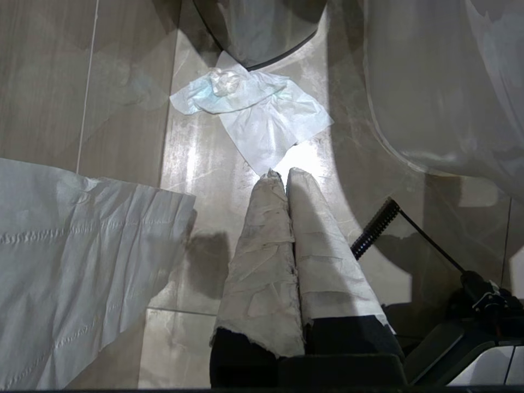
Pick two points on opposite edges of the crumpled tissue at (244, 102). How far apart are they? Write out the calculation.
Real size ≈ 19.9 cm
Edges: (206, 73), (297, 144)
Size in pixels = √((297 − 206)² + (144 − 73)²) = 115 px
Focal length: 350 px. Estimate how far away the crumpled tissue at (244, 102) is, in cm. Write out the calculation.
Depth = focal length × real size ÷ size in pixels = 350 × 19.9 ÷ 115 = 60.6 cm
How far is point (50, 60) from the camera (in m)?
0.288
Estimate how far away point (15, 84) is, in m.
0.253
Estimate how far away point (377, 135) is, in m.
0.623
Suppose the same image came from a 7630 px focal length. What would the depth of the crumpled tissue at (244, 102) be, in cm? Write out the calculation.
Depth = focal length × real size ÷ size in pixels = 7630 × 19.9 ÷ 115 = 1320.3 cm
